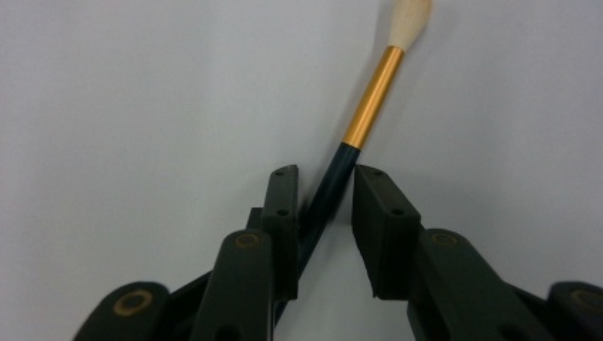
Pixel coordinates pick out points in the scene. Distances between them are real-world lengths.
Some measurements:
Question: How far would I have to move to get from point (147,94) to point (140,246) in a straight line? A rough figure will do.
Answer: Approx. 6cm

Question: Is the camera more than 6cm away from point (50,80)? (Y/N)
Answer: Y

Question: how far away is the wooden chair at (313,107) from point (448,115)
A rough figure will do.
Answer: This image doesn't seem to have a wooden chair in it.

Question: Is a paintbrush visible? (Y/N)
Answer: Y

